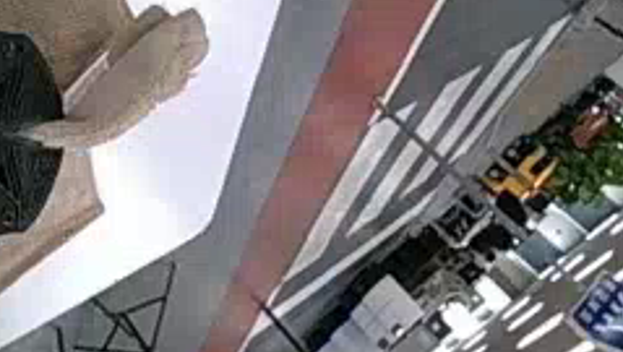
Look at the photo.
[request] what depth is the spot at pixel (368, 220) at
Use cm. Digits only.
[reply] 642.9
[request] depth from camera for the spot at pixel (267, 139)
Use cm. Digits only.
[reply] 286.0
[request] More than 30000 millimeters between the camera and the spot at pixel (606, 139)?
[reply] no
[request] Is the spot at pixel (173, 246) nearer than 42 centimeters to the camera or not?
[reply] no
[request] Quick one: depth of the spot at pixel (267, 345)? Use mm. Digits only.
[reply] 7662
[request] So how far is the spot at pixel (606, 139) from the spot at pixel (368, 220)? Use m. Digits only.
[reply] 6.626
